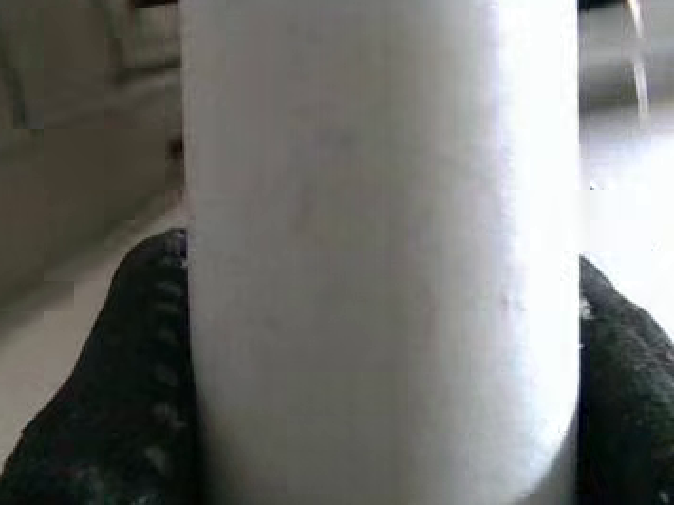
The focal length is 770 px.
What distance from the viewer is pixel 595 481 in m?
0.065

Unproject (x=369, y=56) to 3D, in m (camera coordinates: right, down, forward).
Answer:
(0.002, -0.014, 0.054)

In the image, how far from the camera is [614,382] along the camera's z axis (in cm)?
6.6

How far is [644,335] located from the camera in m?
0.071

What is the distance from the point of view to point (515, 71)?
0.057m

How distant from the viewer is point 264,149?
5.6 cm

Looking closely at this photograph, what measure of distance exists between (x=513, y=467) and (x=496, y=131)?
0.99 inches

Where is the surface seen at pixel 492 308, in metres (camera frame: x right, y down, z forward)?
(0.011, 0.004, 0.058)

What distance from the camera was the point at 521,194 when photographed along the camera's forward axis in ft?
0.190

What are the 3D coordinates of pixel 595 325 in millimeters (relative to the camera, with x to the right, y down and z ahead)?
(23, 6, 71)

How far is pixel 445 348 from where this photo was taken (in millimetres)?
57

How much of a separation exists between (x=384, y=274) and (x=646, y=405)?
2.5 cm

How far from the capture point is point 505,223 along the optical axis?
5.8 cm

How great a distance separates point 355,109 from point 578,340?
27 mm

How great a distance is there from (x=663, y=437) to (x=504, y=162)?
2.4cm

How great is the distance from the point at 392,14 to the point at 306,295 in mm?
21

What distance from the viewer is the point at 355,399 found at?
0.057 metres
